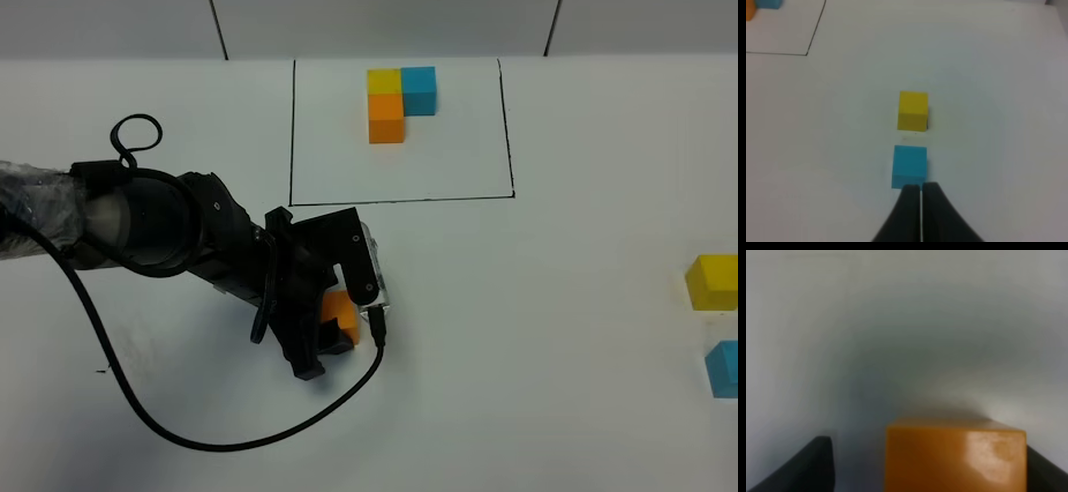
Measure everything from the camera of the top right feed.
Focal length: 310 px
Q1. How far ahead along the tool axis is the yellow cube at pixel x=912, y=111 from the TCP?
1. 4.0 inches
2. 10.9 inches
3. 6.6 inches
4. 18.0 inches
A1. 2.

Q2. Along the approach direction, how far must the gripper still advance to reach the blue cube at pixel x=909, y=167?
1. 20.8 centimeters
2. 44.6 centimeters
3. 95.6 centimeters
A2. 1.

